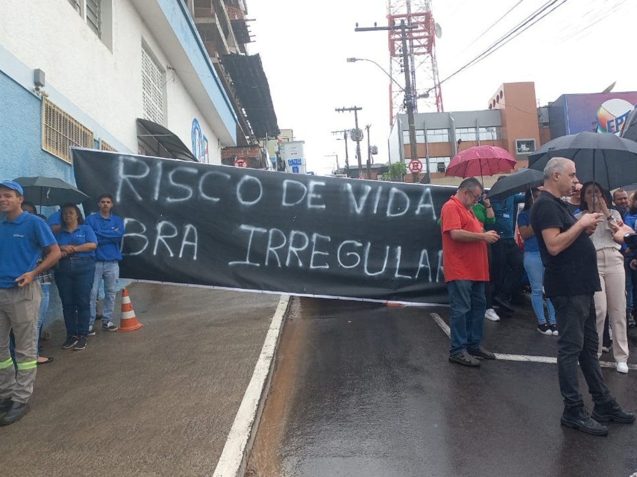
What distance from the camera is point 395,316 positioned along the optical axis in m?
6.96

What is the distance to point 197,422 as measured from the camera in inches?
141

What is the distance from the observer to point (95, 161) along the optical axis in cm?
577

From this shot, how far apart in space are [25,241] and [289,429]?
250cm

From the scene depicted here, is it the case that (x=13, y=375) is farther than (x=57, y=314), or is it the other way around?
(x=57, y=314)

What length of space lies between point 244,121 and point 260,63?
29.1ft

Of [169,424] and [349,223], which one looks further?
[349,223]

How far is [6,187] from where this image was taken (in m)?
4.03

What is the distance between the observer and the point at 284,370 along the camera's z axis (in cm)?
490

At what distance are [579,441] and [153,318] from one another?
5667 mm

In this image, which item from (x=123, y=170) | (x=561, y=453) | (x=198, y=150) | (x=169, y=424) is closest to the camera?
(x=561, y=453)

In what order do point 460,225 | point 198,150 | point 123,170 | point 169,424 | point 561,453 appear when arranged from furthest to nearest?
point 198,150 > point 123,170 > point 460,225 > point 169,424 > point 561,453

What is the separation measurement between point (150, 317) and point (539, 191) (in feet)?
18.2

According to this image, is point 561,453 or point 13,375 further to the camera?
point 13,375

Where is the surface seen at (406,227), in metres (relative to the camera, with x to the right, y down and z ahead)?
(1.14, -0.14, 6.31)

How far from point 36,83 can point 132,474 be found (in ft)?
16.5

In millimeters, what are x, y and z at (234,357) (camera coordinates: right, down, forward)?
(-824, 1183, 5000)

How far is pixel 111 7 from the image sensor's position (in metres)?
8.75

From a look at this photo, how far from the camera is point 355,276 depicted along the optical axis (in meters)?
6.13

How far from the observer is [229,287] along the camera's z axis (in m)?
5.89

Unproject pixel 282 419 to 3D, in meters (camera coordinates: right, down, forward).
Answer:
(-0.27, 1.37, 3.78)

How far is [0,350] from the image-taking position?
156 inches

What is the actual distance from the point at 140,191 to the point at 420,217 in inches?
134
